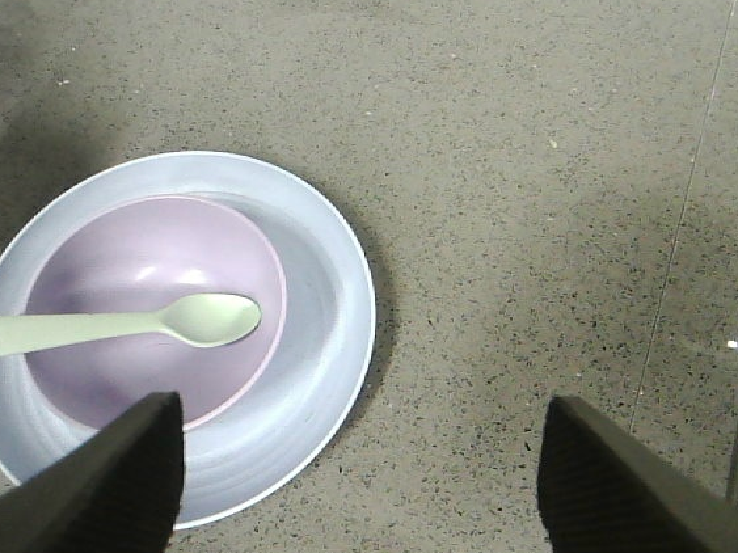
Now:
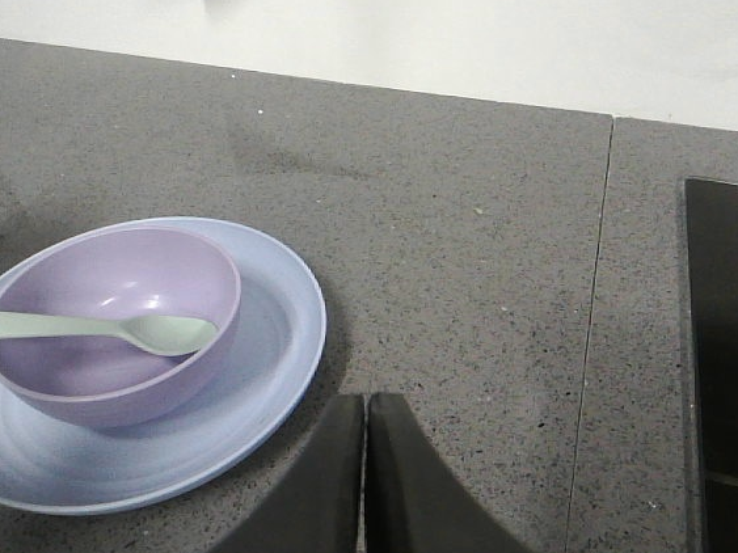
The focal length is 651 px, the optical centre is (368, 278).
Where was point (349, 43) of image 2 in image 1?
out of view
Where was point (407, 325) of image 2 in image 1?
[459, 302]
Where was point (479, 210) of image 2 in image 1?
[553, 141]
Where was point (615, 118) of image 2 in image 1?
[735, 0]
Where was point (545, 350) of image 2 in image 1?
[605, 349]
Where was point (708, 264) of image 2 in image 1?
out of view
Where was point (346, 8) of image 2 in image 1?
out of view
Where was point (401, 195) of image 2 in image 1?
[464, 111]
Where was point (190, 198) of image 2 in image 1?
[222, 97]
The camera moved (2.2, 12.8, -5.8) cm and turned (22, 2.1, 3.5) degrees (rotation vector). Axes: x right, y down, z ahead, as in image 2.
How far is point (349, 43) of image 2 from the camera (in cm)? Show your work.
Same point in image 1: out of view, so can't triangulate
Depth by eye ≈ 66.5 cm
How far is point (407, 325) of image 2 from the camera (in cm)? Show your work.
Same point in image 1: (459, 302)
Lens distortion: small
With the camera's turn undone = (459, 302) rotated by (-22, -2.1, -3.5) degrees = (451, 563)
Shift in y = 563 - 325 = 238 px
Pixels from centre = 563 - 278 = 285 px
Depth = (focal length × move down - pixels from centre × move ahead) / shift = (651 × 12.8 - 285 × (-5.8)) / 238 = (8332.8 - (-1653)) / 238 = 9985.8 / 238 = 42.0 cm
